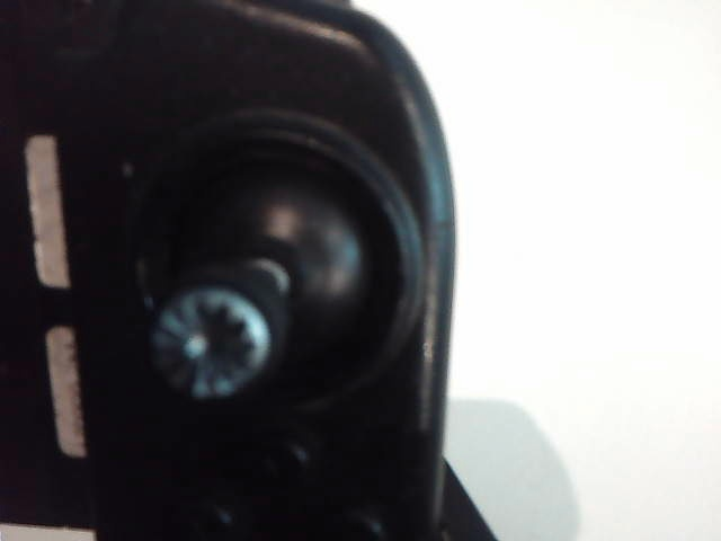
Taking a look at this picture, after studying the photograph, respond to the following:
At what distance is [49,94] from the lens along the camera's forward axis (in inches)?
2.46

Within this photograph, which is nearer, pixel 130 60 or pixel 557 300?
pixel 130 60

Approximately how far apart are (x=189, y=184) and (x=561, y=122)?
0.06 metres

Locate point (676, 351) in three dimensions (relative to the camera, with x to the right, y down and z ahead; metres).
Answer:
(0.058, 0.016, 0.097)

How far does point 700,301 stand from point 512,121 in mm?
48

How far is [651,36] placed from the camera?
8.3cm

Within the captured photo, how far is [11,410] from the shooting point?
0.07 metres

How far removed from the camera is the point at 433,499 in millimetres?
66

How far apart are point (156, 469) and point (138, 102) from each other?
0.05 m

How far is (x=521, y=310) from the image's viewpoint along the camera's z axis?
0.10 m

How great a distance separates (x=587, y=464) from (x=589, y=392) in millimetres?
16

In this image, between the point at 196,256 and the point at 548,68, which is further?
the point at 548,68

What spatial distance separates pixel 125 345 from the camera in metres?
0.06

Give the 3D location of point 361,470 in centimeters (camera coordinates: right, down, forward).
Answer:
(-0.1, 2.5, 6.5)

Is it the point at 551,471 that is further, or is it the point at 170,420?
the point at 551,471

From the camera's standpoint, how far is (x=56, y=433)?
76 mm

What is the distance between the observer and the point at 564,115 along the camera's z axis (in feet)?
0.29

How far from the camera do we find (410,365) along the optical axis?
6.2 cm

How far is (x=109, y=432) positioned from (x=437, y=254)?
4.9cm

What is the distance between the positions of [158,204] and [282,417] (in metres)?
0.03

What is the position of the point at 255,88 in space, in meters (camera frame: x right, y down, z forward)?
(-0.013, -0.021, 0.060)
